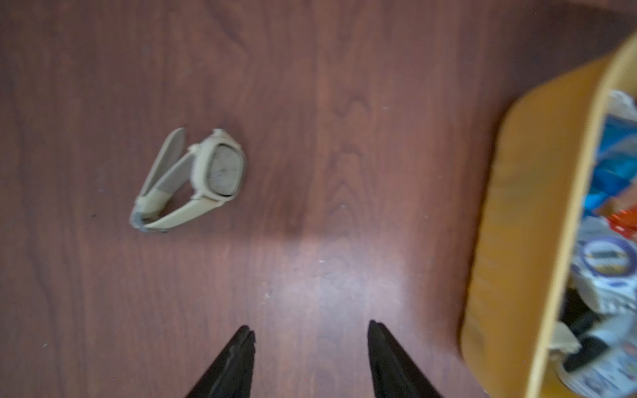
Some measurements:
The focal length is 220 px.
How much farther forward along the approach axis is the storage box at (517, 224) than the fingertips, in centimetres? 5.4
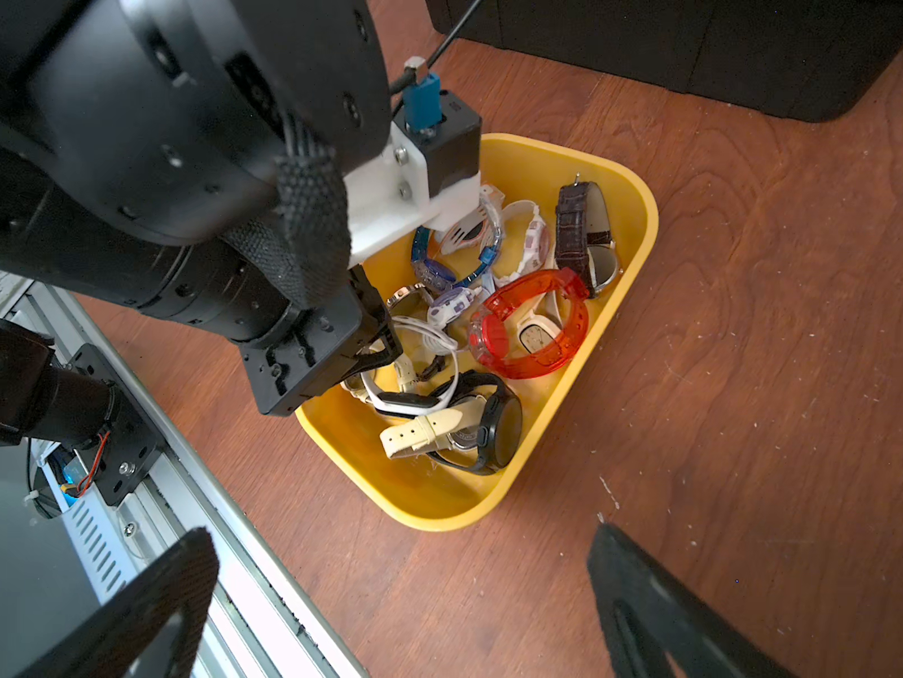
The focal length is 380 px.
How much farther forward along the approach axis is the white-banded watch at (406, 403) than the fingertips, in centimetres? 14.7
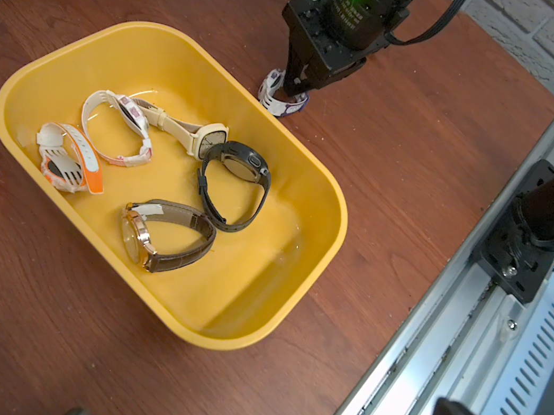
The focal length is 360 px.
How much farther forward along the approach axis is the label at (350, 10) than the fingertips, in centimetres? 26.0
